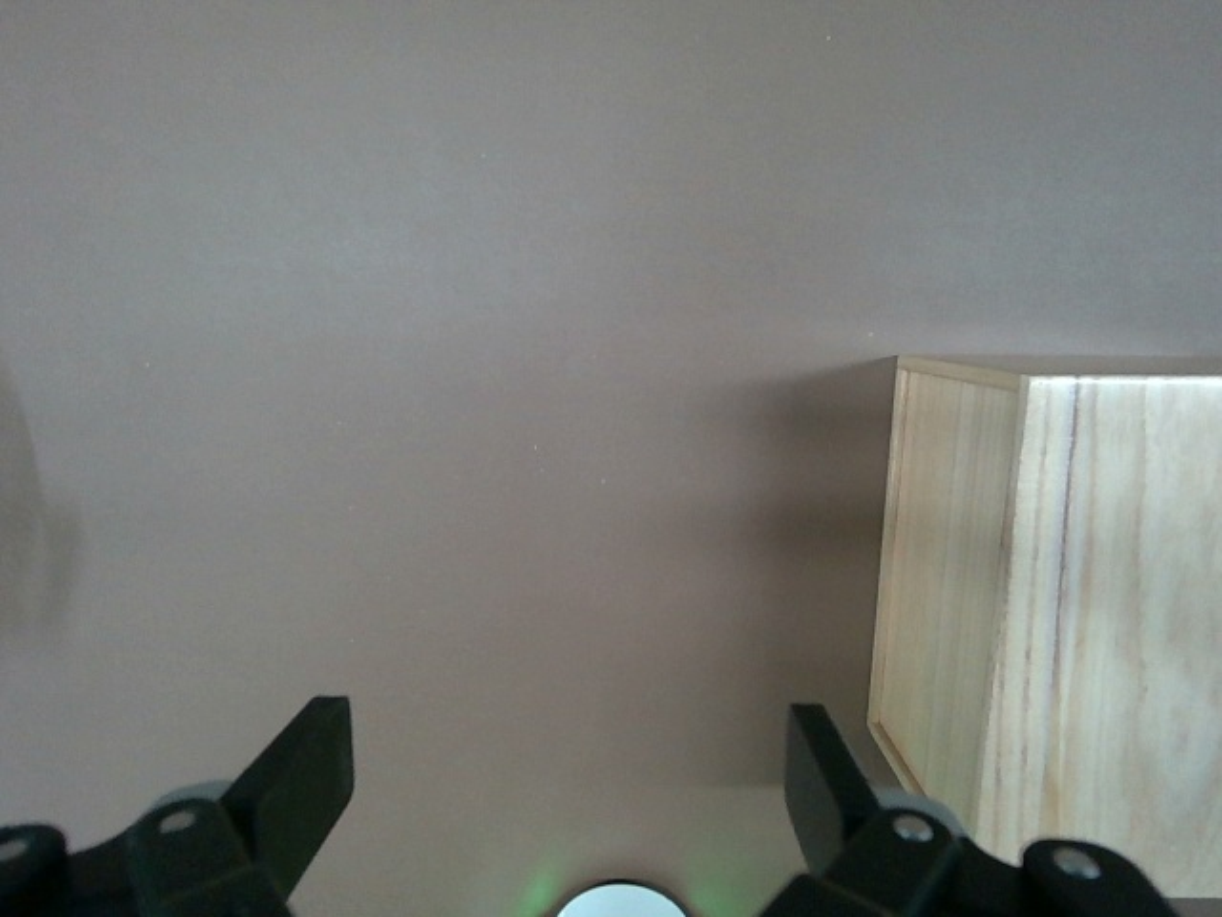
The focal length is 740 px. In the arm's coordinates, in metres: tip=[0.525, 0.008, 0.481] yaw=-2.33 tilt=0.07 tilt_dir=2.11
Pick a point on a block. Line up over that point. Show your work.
Block: pixel (1045, 682)
Where the gripper would land: (616, 450)
Gap right in the picture ≈ 0.268 m
Gap up in the picture ≈ -0.120 m
Picture right, in the arm's axes = (cos(yaw), sin(yaw)) = (cos(-2.33), sin(-2.33)) = (-0.688, -0.725)
Picture up, in the arm's axes = (-sin(yaw), cos(yaw)) = (0.725, -0.688)
Move = gap right × picture right + gap up × picture up = 0.268 × (-0.688, -0.725) + (-0.120) × (0.725, -0.688) = (-0.271, -0.112) m
Target = tip + move = (0.525, 0.008) + (-0.271, -0.112) = (0.254, -0.104) m
Distance to move = √((-0.271)² + (-0.112)²) = 0.293 m
Already lined up (within 0.02 m)? 0.293 ≥ 0.02, so no
